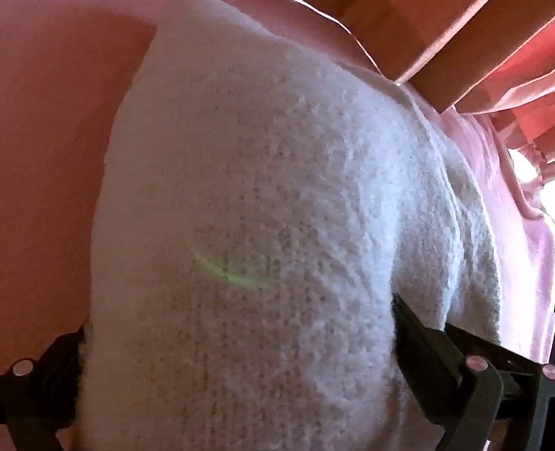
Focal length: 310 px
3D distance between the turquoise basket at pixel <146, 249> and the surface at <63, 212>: No turquoise basket visible.
